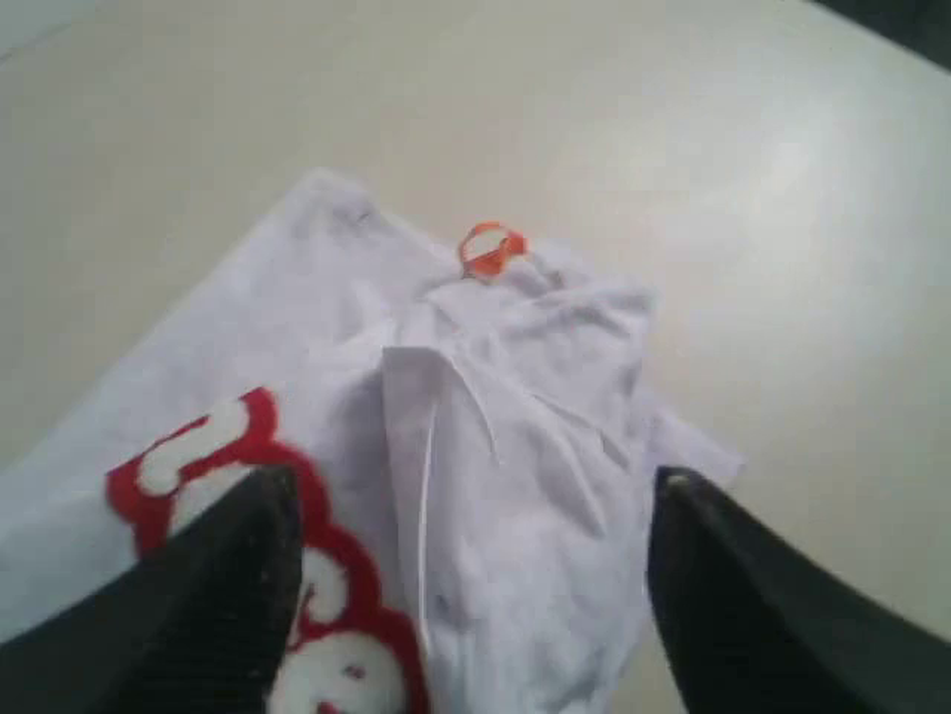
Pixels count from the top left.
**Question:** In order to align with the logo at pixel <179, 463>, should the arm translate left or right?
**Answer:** Left

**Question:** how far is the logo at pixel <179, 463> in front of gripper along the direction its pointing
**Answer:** 15.2cm

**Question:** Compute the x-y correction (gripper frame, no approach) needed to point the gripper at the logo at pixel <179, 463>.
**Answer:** Left: 11.8cm, then down: 8.2cm

